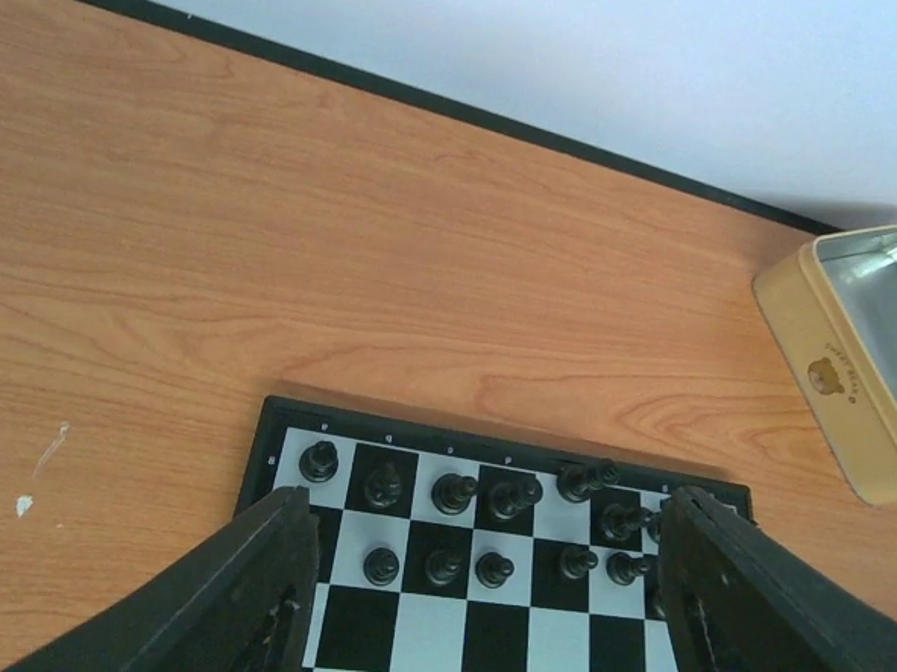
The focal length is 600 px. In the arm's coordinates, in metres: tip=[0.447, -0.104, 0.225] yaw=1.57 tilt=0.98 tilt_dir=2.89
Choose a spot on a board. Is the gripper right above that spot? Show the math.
Board: at (544, 622)
Going straight down, the gripper lands at: (329, 593)
Gap right in the picture ≈ 0.101 m
Gap up in the picture ≈ -0.010 m
Picture right, in the arm's axes = (cos(yaw), sin(yaw)) = (cos(1.57), sin(1.57)) = (0.001, 1.000)
Picture up, in the arm's axes = (-sin(yaw), cos(yaw)) = (-1.000, 0.001)
Move = gap right * picture right + gap up * picture up = 0.101 * (0.001, 1.000) + (-0.010) * (-1.000, 0.001) = (0.010, 0.101) m
Target = tip + move = (0.447, -0.104) + (0.010, 0.101) = (0.457, -0.003) m
Length of the move = sqrt(0.010^2 + 0.101^2) = 0.101 m
Lined up (within 0.02 m)? 0.101 >= 0.02, so no
